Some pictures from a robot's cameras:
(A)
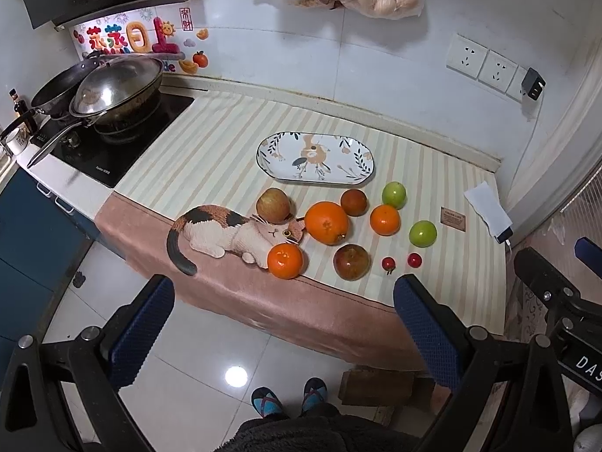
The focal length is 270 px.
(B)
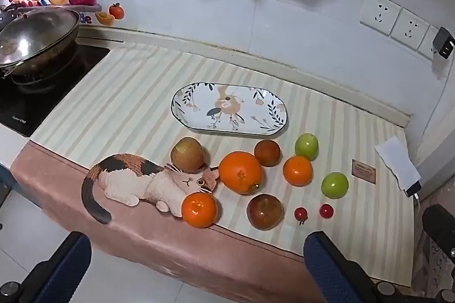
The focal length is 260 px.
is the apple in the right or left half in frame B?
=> right
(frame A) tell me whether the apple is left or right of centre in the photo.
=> right
